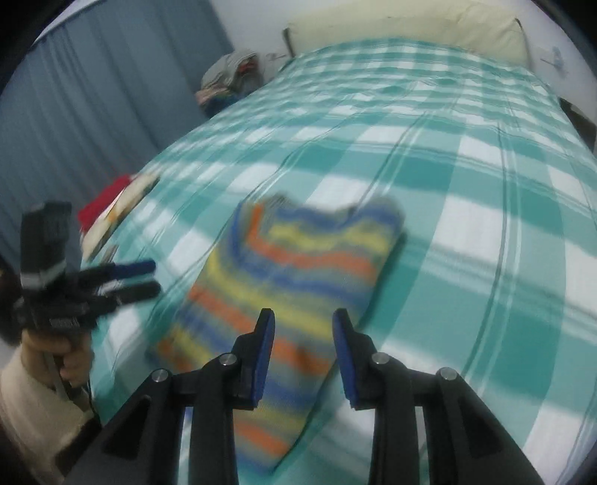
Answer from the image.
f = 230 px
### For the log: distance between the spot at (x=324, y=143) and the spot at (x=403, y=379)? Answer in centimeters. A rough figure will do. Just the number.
40

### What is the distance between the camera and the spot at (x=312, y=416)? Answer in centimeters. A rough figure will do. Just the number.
14

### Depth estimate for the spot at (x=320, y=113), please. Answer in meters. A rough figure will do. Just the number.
0.53

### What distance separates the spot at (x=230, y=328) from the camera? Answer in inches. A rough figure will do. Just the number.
8

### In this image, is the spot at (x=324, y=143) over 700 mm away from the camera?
no

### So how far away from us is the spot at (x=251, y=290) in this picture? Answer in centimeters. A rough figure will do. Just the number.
22

